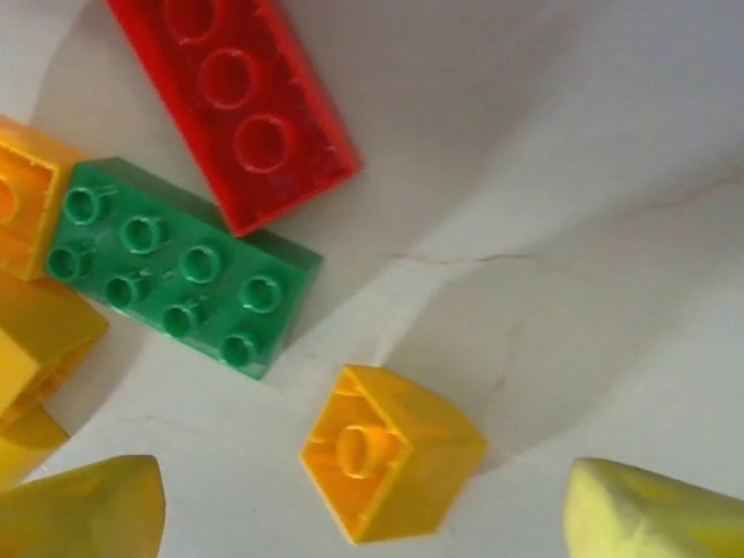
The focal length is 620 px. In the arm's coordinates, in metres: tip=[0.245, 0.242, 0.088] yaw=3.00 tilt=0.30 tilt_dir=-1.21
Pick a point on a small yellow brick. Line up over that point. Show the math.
Small yellow brick: pixel (391, 452)
Spot straight below the gripper: (404, 338)
Error right in the picture ≈ -0.001 m
Error up in the picture ≈ -0.022 m
Picture right, in the arm's axes = (cos(yaw), sin(yaw)) = (cos(3.00), sin(3.00)) = (-0.990, 0.141)
Picture up, in the arm's axes = (-sin(yaw), cos(yaw)) = (-0.141, -0.990)
Move = error right · picture right + error up · picture up = -0.001 · (-0.990, 0.141) + (-0.022) · (-0.141, -0.990) = (0.004, 0.022) m
Goal = tip + move = (0.245, 0.242) + (0.004, 0.022) = (0.249, 0.264) m
Distance to move = √(0.004² + 0.022²) = 0.022 m
Lined up to begin with (within 0.02 m)? 0.022 ≥ 0.02, so no
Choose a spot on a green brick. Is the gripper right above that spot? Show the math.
Green brick: pixel (180, 268)
Spot straight below the gripper: (404, 338)
Error right in the picture ≈ -0.053 m
Error up in the picture ≈ 0.022 m
Picture right, in the arm's axes = (cos(yaw), sin(yaw)) = (cos(3.00), sin(3.00)) = (-0.990, 0.141)
Picture up, in the arm's axes = (-sin(yaw), cos(yaw)) = (-0.141, -0.990)
Move = error right · picture right + error up · picture up = -0.053 · (-0.990, 0.141) + 0.022 · (-0.141, -0.990) = (0.049, -0.029) m
Goal = tip + move = (0.245, 0.242) + (0.049, -0.029) = (0.294, 0.213) m
Distance to move = √(0.049² + (-0.029)²) = 0.057 m
Lined up (within 0.02 m)? 0.057 ≥ 0.02, so no
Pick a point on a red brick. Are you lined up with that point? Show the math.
Red brick: pixel (227, 64)
Spot straight below the gripper: (404, 338)
Error right in the picture ≈ -0.038 m
Error up in the picture ≈ 0.068 m
Picture right, in the arm's axes = (cos(yaw), sin(yaw)) = (cos(3.00), sin(3.00)) = (-0.990, 0.141)
Picture up, in the arm's axes = (-sin(yaw), cos(yaw)) = (-0.141, -0.990)
Move = error right · picture right + error up · picture up = -0.038 · (-0.990, 0.141) + 0.068 · (-0.141, -0.990) = (0.028, -0.073) m
Goal = tip + move = (0.245, 0.242) + (0.028, -0.073) = (0.273, 0.169) m
Distance to move = √(0.028² + (-0.073)²) = 0.078 m
Lined up (within 0.02 m)? 0.078 ≥ 0.02, so no
